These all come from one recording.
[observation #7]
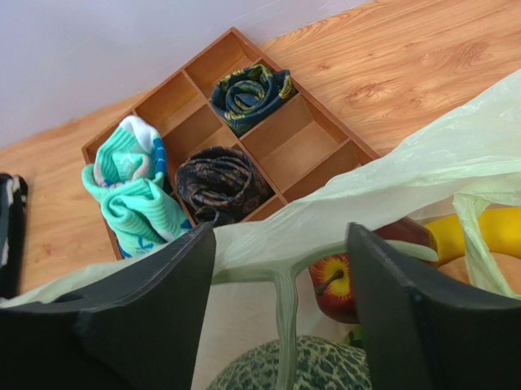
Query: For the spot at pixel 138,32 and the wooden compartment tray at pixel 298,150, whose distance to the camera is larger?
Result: spot at pixel 138,32
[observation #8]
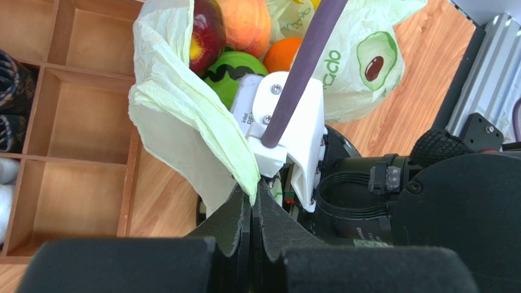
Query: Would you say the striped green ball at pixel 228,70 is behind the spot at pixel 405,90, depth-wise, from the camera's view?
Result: nope
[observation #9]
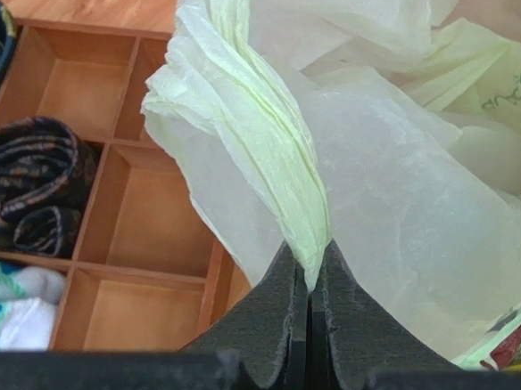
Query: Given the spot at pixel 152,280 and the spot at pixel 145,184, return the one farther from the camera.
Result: spot at pixel 145,184
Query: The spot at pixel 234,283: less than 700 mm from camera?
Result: yep
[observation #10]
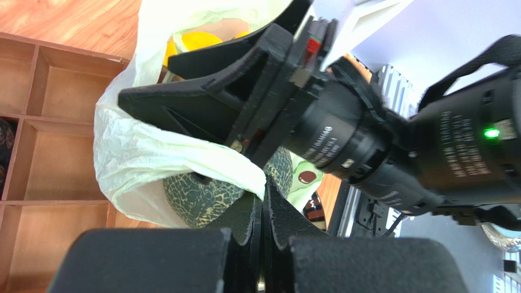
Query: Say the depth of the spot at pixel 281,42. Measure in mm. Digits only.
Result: 109
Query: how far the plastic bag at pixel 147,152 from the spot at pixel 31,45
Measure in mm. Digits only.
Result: 261
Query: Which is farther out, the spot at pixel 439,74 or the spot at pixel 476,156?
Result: spot at pixel 439,74
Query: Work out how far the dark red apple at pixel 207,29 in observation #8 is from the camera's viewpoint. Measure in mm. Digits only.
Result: 248
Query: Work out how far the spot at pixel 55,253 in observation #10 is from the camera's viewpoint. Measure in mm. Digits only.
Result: 281
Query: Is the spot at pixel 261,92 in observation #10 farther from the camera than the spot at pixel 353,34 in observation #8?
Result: nope
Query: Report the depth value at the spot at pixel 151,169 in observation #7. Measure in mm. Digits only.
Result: 366
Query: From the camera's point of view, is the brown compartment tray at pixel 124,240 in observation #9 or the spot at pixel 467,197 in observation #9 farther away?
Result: brown compartment tray at pixel 124,240 in observation #9
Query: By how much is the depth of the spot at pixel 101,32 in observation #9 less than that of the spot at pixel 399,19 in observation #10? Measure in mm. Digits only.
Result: 135
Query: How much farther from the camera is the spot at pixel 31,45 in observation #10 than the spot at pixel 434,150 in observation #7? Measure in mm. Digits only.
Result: 134
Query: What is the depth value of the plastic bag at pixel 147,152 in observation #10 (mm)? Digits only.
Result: 139
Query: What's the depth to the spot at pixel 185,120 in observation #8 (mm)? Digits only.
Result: 126
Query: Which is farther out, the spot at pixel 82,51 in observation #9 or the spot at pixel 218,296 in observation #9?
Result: spot at pixel 82,51 in observation #9
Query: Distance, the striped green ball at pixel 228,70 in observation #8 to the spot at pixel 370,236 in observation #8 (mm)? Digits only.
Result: 178
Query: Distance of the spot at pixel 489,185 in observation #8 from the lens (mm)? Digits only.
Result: 138
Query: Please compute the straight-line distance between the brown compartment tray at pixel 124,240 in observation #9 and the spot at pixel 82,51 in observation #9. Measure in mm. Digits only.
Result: 152
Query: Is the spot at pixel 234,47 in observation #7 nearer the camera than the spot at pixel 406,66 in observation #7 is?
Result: nope
